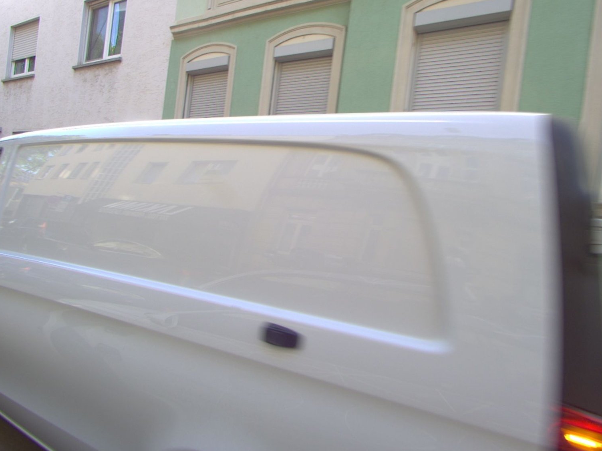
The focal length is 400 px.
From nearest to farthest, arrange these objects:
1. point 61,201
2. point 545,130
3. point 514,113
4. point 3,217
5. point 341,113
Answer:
point 514,113 → point 341,113 → point 545,130 → point 61,201 → point 3,217

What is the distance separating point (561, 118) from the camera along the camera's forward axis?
1.01m

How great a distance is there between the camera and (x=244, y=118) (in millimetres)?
1280

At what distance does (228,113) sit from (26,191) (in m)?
1.45

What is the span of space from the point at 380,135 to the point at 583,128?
53cm

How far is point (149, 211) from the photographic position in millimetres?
1307

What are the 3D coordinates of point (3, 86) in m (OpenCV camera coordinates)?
(-7.99, -3.59, 10.89)

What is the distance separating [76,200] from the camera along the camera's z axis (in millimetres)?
1802

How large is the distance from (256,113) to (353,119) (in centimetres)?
31

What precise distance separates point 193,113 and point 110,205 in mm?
589

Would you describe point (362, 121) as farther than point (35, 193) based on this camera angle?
No

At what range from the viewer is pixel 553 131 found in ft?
4.15

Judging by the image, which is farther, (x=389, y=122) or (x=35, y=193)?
(x=35, y=193)

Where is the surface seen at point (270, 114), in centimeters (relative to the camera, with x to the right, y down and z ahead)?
(-9, -34, 126)

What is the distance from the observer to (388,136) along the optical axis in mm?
1143

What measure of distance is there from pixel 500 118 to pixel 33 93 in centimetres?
1169

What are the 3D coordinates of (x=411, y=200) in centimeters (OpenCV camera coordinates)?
(30, -6, 106)

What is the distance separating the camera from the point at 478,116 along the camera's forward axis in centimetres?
112

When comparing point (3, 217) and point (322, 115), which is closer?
point (322, 115)

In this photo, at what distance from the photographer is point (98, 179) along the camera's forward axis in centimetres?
176

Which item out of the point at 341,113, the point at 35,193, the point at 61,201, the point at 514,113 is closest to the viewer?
the point at 514,113

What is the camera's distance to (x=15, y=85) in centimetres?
1052

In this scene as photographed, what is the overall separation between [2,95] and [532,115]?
1345 centimetres
